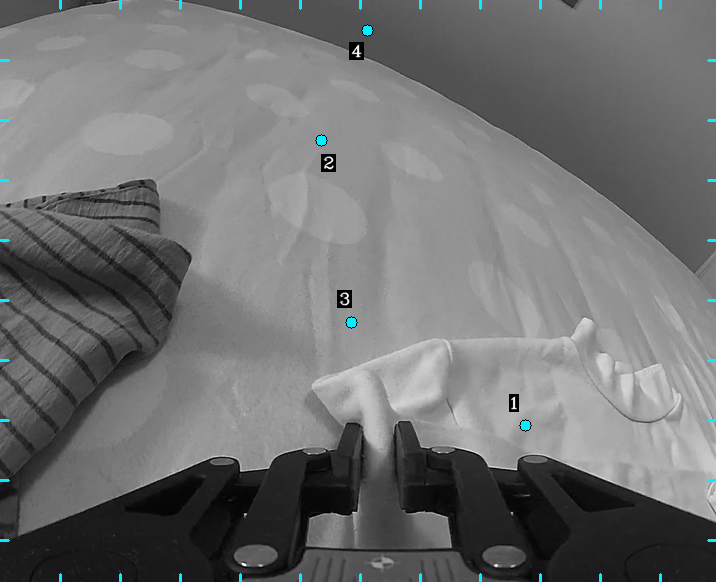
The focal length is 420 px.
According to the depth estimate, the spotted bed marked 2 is 0.36 m from the camera.
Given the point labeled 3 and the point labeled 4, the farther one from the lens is the point labeled 4.
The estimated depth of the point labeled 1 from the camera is 0.21 m.
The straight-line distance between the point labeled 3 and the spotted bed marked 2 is 0.21 m.
